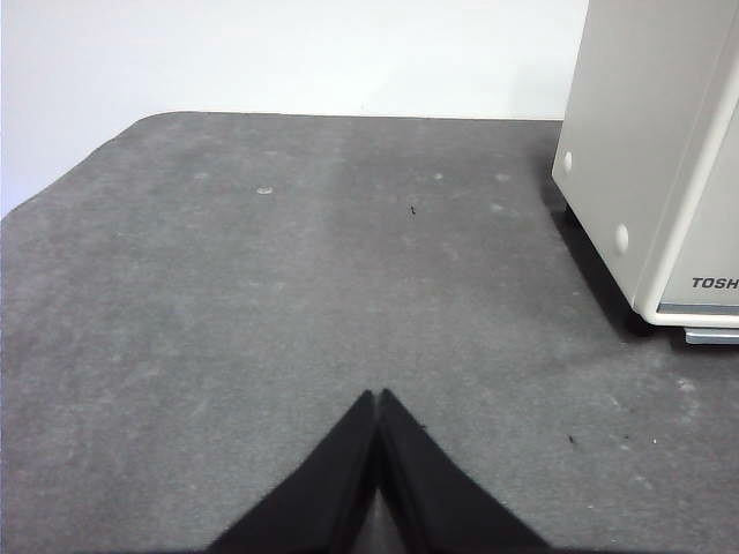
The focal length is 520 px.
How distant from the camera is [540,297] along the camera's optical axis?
36.5 cm

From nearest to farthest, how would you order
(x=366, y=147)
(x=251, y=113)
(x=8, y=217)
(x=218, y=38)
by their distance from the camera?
1. (x=8, y=217)
2. (x=366, y=147)
3. (x=218, y=38)
4. (x=251, y=113)

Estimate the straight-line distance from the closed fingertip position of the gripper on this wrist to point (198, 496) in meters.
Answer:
0.152

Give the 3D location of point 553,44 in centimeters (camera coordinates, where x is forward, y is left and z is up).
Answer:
(65.0, -21.6, 28.8)

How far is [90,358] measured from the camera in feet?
1.006

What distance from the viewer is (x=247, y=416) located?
27.2 cm

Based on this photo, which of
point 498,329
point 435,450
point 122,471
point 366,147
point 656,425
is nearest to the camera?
point 435,450

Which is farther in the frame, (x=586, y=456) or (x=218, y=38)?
(x=218, y=38)

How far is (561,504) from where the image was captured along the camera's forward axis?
23.3cm

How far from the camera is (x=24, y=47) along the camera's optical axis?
66.6 cm

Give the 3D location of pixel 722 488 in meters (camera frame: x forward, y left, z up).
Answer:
(0.241, -0.158, -0.097)

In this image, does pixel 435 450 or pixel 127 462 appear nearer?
pixel 435 450

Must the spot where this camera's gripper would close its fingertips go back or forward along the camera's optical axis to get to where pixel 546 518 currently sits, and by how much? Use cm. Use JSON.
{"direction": "forward", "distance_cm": 10.4}

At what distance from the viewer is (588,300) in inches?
14.29

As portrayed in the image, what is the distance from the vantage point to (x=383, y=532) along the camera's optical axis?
0.731 ft

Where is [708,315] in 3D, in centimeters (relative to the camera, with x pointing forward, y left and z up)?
(29.6, -18.5, -2.1)

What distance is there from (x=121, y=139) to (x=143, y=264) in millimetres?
304

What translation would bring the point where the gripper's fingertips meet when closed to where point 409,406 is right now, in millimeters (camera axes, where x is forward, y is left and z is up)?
(155, -16, -39)

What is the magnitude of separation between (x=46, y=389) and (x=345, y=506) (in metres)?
0.269

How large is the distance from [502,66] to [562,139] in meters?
0.275

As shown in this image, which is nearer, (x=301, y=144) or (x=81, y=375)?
(x=81, y=375)

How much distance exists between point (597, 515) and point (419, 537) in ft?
0.647

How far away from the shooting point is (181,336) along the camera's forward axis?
12.76 inches

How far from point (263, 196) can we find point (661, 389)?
36.1cm

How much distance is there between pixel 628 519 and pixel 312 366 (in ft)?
0.568

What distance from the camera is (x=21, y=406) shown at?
27.5 cm

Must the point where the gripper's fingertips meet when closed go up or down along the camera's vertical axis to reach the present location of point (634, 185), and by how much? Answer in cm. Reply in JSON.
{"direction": "up", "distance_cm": 8.4}
